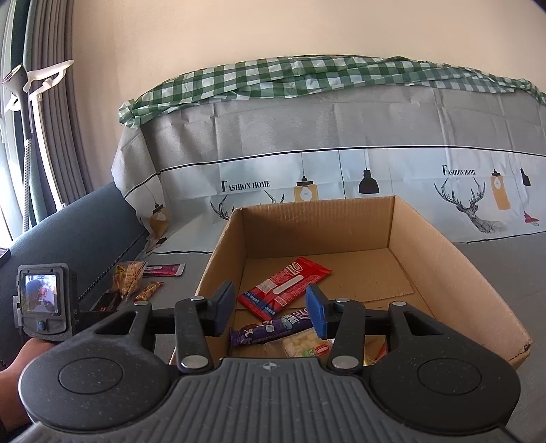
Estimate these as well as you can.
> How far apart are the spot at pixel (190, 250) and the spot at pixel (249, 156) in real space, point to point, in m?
~0.285 m
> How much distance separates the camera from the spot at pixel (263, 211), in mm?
Approximately 419 mm.
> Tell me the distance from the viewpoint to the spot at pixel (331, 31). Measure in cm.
62.9 cm, roughly.
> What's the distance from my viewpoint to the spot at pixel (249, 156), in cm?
Around 64.6 cm.
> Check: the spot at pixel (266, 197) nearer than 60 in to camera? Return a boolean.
true
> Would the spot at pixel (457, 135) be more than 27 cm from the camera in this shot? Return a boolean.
true
